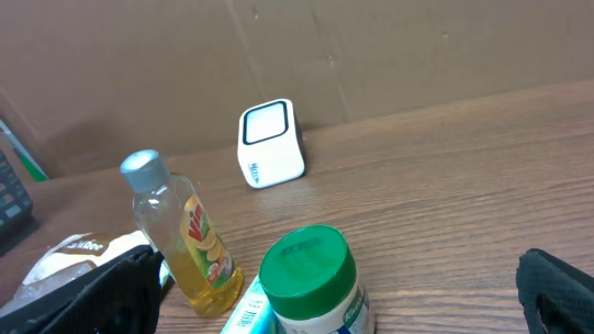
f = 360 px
After turning the image 90 degrees clockwise, is the yellow bottle at (185, 235) above or below the green-lidded jar at (313, 275)?
1: above
2: below
=> 1
If the arm swaps the places of the green-lidded jar at (313, 275) and the yellow bottle at (185, 235), which way does the green-lidded jar at (313, 275) travel in the image, left or right?
1: right
2: left
=> 2
If you moved straight from the lens to each object at the same pace, which trip, to the white scanner at (269, 144) or the green-lidded jar at (313, 275), would be slower?
1: the green-lidded jar
2: the white scanner
=> 2
Imagine walking toward the camera from a point far beyond both objects along its line of sight. Which would you reach second, the green-lidded jar at (313, 275) or the white scanner at (269, 144)?
1: the white scanner
2: the green-lidded jar
=> 2
